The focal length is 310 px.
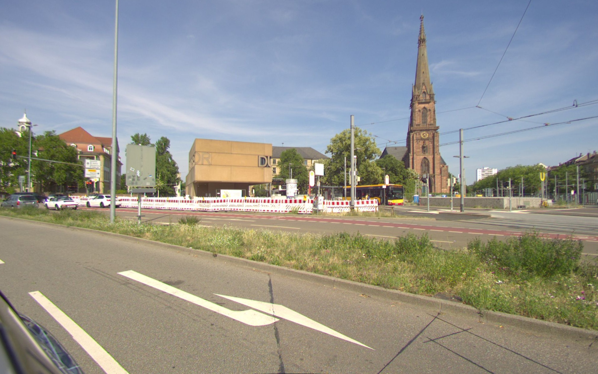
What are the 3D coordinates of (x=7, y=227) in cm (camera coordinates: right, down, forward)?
(-1374, 191, 1486)

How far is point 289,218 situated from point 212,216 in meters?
6.32

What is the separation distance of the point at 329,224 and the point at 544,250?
33.8 ft

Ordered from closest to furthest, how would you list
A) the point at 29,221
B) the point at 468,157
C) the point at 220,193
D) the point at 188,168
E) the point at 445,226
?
the point at 445,226
the point at 29,221
the point at 468,157
the point at 220,193
the point at 188,168

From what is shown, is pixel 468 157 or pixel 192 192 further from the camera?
pixel 192 192

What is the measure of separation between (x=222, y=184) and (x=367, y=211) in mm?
22963

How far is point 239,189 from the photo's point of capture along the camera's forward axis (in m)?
40.8

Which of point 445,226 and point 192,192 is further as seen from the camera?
point 192,192

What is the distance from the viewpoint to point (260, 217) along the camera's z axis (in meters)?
21.0

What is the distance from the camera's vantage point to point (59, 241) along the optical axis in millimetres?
9841

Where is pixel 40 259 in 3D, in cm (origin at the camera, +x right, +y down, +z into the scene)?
(-572, 161, 698)

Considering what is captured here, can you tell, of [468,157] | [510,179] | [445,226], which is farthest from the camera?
[510,179]

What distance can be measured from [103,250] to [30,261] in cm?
149

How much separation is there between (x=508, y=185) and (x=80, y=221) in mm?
37709

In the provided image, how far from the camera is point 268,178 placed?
38.1 metres

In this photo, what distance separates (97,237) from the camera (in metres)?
10.5

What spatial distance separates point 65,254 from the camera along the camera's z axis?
7.51m

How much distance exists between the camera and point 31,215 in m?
18.5

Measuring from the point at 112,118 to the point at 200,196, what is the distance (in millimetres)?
25441

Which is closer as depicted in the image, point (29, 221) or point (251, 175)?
point (29, 221)

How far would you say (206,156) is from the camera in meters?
35.4

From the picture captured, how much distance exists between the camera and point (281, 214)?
21.9 meters

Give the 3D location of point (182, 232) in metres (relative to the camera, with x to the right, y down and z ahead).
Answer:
(-3.88, 1.58, 10.75)
